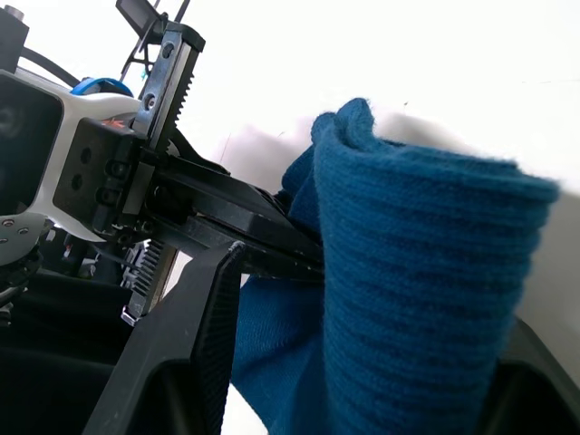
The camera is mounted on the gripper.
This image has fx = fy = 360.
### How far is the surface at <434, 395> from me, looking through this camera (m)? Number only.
0.056

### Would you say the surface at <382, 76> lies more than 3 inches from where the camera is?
Yes.

